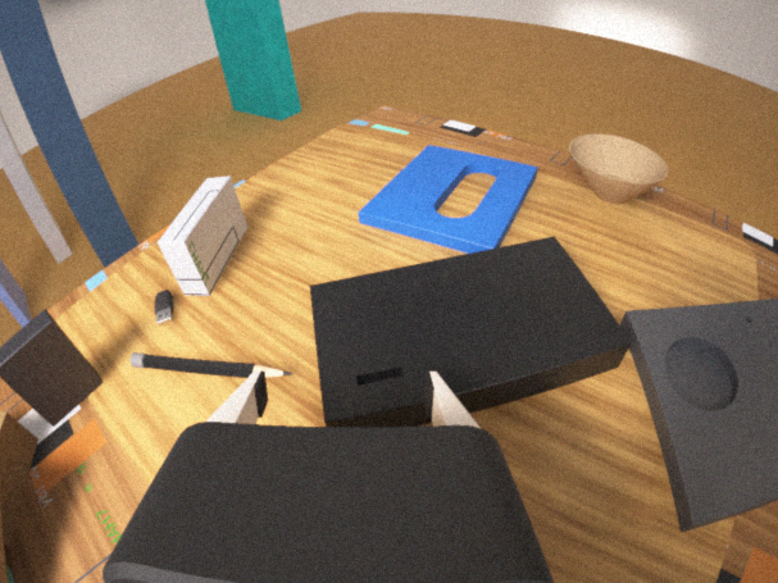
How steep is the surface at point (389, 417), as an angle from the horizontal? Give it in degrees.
89
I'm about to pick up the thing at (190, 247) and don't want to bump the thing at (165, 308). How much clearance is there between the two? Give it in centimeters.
1
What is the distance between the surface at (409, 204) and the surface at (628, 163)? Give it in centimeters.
22
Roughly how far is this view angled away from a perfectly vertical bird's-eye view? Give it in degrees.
45
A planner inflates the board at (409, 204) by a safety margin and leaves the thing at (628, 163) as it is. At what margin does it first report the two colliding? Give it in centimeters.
4
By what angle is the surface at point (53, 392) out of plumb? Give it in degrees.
0
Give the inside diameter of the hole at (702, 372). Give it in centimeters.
5
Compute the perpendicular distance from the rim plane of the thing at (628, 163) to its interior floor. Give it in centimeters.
3
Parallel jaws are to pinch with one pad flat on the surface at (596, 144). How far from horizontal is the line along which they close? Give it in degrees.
33
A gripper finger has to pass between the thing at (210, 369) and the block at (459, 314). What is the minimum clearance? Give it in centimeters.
2
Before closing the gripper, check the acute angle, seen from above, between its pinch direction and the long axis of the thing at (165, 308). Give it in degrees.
67
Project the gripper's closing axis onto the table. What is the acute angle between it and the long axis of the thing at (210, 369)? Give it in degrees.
7
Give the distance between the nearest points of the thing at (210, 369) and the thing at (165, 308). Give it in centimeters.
3
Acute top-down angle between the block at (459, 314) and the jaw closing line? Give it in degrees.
9
